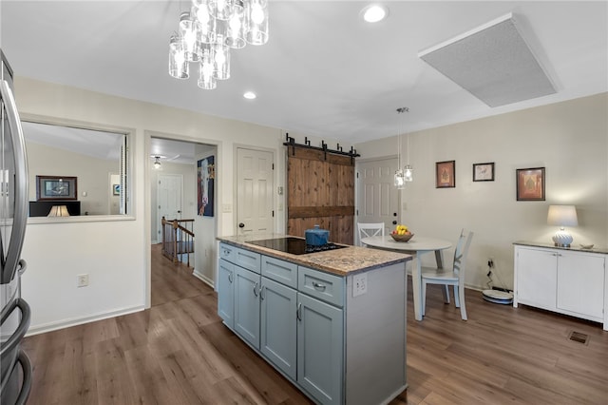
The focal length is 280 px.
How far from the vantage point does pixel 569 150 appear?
3.14 meters

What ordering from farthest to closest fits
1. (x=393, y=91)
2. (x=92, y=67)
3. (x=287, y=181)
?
(x=287, y=181) > (x=393, y=91) > (x=92, y=67)

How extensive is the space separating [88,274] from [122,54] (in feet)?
7.21

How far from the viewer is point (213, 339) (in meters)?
2.52

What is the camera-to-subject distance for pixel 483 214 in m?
3.81

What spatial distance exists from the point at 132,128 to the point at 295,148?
2.33m

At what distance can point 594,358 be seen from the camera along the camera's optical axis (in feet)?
7.20

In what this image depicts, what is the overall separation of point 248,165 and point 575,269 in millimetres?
4010

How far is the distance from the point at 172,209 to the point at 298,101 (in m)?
6.37

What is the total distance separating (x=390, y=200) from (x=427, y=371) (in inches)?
126

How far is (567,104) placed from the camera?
10.3 ft

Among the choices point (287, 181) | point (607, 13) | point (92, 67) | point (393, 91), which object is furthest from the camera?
point (287, 181)

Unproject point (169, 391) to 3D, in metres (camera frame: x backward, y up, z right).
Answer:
(-1.85, -1.27, -0.91)

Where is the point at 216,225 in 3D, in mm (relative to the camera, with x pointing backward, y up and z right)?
(-3840, -325, -1226)

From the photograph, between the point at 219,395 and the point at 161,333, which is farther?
the point at 161,333

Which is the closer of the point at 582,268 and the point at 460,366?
the point at 460,366

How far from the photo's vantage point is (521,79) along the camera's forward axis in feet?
8.13

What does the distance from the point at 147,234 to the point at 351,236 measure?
3599 mm

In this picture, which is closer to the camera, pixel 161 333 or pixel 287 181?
pixel 161 333

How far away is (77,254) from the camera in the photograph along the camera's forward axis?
9.25 feet

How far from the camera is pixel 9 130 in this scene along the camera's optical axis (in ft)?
3.29

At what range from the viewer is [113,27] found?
185cm

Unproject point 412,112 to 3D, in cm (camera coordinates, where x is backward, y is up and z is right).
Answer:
(-360, 117, 142)
